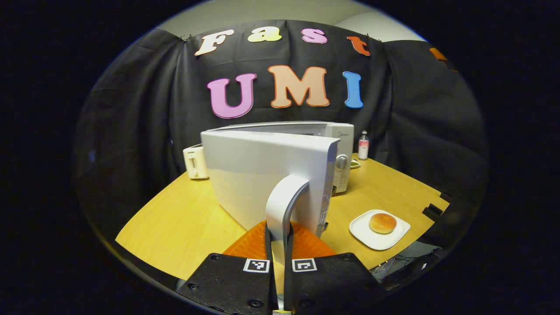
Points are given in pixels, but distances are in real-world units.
Euclidean distance the spot at [361, 96] to the spot at [200, 89]: 102 cm.
depth reading for the spot at [379, 198]: 35 cm.
Euclidean distance the spot at [357, 211] to the spot at [379, 198]: 12 cm.
measured depth of the spot at [214, 115]: 71 cm.
